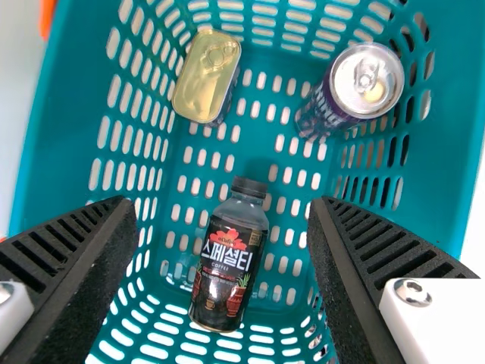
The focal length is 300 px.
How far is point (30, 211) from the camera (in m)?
0.172
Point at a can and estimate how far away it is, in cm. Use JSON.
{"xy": [206, 83], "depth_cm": 32.1}
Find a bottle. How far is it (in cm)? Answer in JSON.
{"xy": [233, 244], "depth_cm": 30.0}
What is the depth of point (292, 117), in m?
0.366
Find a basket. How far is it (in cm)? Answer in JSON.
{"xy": [107, 136], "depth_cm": 23.5}
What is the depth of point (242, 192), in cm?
31.4
